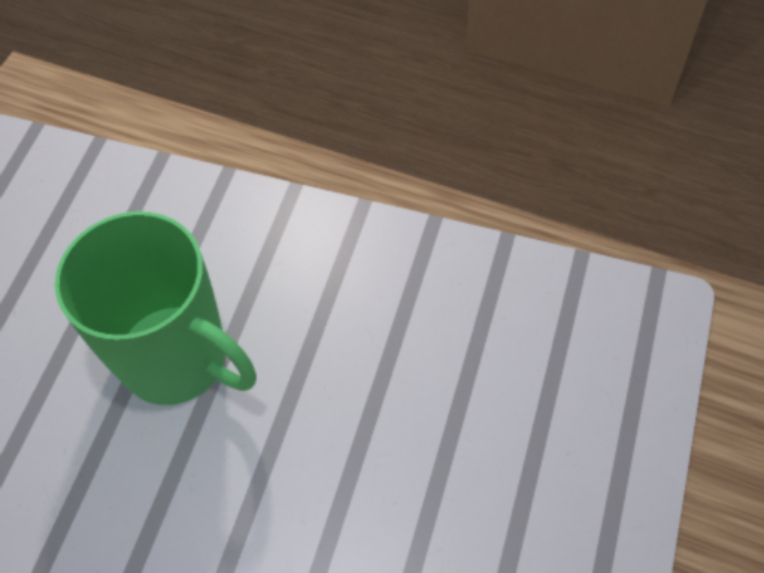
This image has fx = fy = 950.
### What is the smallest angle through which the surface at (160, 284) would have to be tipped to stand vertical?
4°.

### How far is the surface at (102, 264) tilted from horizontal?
88°.

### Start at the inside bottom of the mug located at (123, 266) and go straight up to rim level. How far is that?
0.111 m.

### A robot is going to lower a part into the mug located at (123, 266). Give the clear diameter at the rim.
0.083 m.

